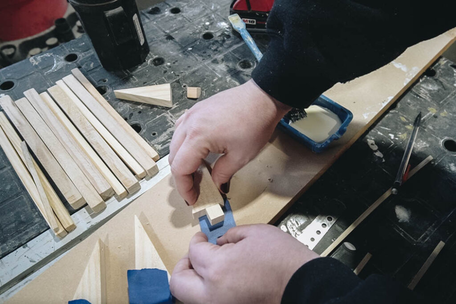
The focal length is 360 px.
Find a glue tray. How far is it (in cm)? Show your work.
Location: (336, 135)
Edge pixels: (292, 136), (351, 112)
Size in pixels = √((351 - 292)² + (136 - 112)²) = 64 px
Actual size ≈ 8.4 cm
Distance from the camera = focal length · actual size / size in pixels = 360 · 8.4 / 64 = 47.2 cm
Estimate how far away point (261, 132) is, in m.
0.389
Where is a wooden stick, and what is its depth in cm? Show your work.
Location: (62, 156)
Edge pixels: (19, 99), (101, 209)
Size in pixels = √((101 - 19)² + (209 - 99)²) = 137 px
Actual size ≈ 17.5 cm
Distance from the camera = focal length · actual size / size in pixels = 360 · 17.5 / 137 = 46.0 cm
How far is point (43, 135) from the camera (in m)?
0.482
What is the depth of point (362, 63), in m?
0.353
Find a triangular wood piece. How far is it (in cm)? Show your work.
Location: (145, 249)
Edge pixels: (134, 215), (168, 278)
Size in pixels = √((168 - 134)² + (278 - 215)²) = 72 px
Actual size ≈ 7.9 cm
Distance from the camera = focal length · actual size / size in pixels = 360 · 7.9 / 72 = 39.5 cm
